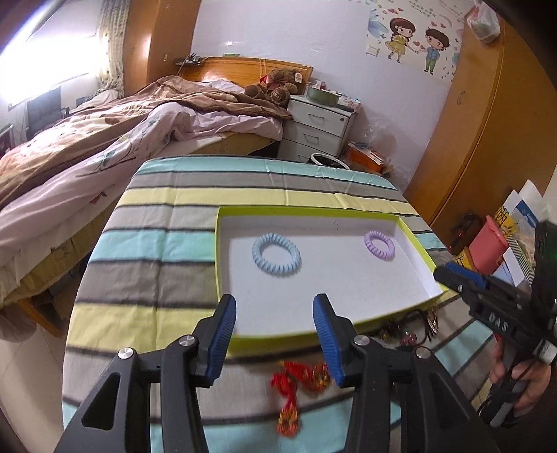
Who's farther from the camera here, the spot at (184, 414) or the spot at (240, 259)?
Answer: spot at (240, 259)
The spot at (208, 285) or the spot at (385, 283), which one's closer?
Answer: spot at (208, 285)
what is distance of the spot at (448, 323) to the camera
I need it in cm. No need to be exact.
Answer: 21
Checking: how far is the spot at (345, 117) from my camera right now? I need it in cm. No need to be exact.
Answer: 105
